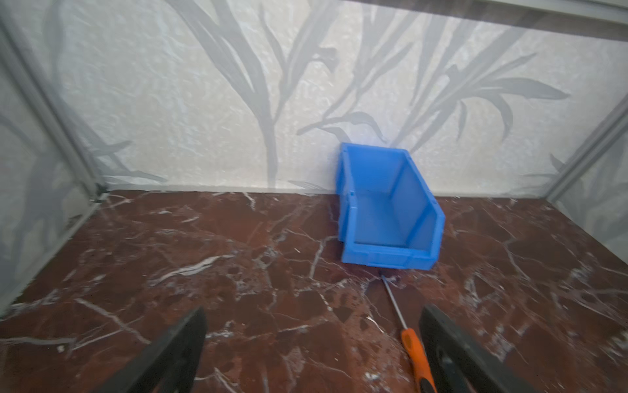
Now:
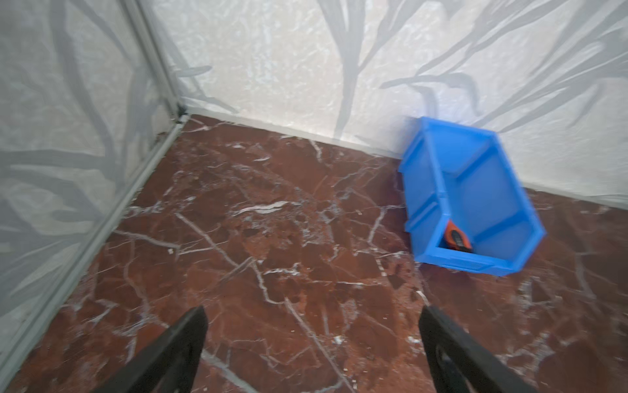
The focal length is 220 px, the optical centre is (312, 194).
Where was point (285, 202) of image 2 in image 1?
[215, 258]
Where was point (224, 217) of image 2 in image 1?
[140, 289]
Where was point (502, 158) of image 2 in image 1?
[412, 167]
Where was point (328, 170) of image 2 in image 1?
[262, 216]
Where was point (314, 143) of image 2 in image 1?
[247, 195]
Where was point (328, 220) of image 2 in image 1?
[264, 266]
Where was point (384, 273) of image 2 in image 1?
[329, 307]
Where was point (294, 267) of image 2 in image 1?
[226, 327]
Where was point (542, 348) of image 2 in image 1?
[502, 344]
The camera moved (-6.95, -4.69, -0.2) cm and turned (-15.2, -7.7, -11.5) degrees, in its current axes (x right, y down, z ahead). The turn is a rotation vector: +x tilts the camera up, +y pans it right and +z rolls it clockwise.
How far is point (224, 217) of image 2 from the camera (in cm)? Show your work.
In image 1: (140, 289)
Lens distortion: small, but non-square pixels can throw off triangulation
Depth ≈ 38.0 cm
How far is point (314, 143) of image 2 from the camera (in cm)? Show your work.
In image 1: (247, 195)
Lens distortion: small
With the camera's turn undone = (247, 195) rotated by (15.2, 7.7, 11.5) degrees = (283, 126)
Parallax in x = 283 − 314 = -31 px
Pixels from centre = 283 − 312 = -29 px
Depth = (focal length × move right − pixels from centre × move ahead) ÷ parallax = (220 × (-6.95) − (-29) × (-0.2)) ÷ (-31) = (-1529 − 5.8) ÷ (-31) = -1534.8 ÷ (-31) = 49.5 cm
